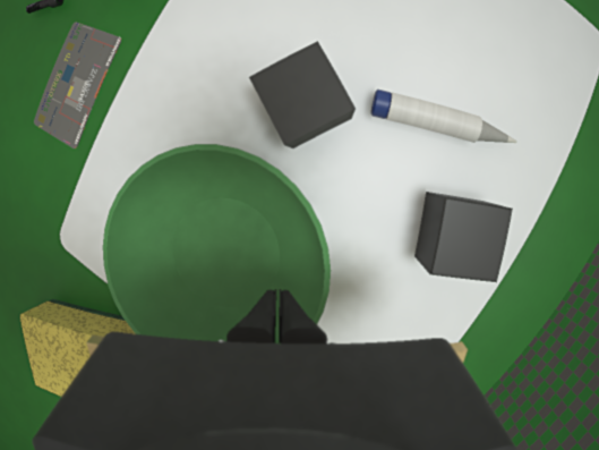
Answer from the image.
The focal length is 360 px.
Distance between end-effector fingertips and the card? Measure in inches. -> 8.2 inches
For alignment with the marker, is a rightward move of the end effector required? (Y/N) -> Y
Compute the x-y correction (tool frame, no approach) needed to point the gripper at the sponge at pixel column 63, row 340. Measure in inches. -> Left 5.7 inches, down 2.4 inches
